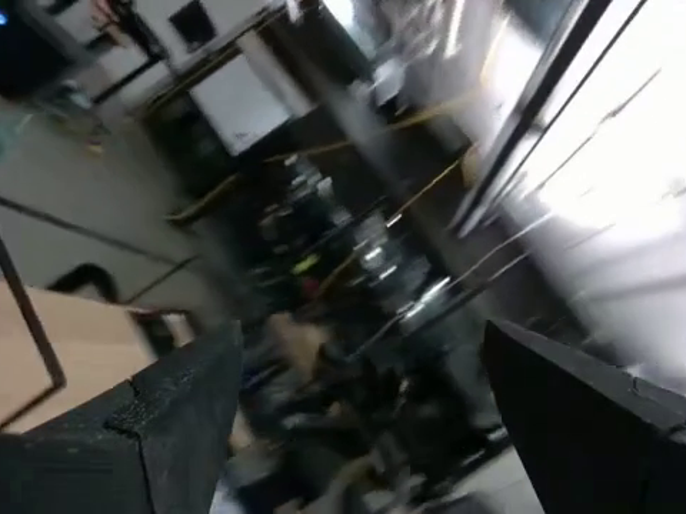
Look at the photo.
[request] Estimate the distance from the camera to the spot at pixel (256, 160).
(A) 2.0 m
(B) 4.3 m
[reply] (B)
[request] Is the spot at pixel (73, 97) nearer than 5 m to the camera or not?
(A) No
(B) Yes
[reply] (B)
[request] For this image, determine the depth of the spot at pixel (615, 83).
(A) 1.8 m
(B) 2.6 m
(C) 3.6 m
[reply] (B)
[request] In this photo, does the spot at pixel (382, 227) lie less than 6.8 m from the point the shot was taken from?
(A) Yes
(B) No
[reply] (A)
[request] depth from camera for the spot at pixel (535, 189)
(A) 5.8 m
(B) 2.3 m
(C) 3.6 m
(D) 1.4 m
[reply] (C)
[request] Distance from the spot at pixel (382, 227) to the spot at pixel (73, 97)?
(A) 1.1 m
(B) 1.8 m
(C) 2.8 m
(D) 0.7 m
[reply] (C)
